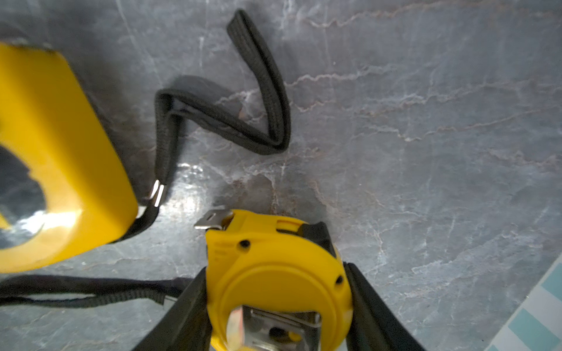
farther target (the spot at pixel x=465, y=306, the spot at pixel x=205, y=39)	spot at pixel x=465, y=306
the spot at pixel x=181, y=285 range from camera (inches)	4.3
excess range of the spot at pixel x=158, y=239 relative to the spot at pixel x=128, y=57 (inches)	1.1
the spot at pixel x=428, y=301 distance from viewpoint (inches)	5.5
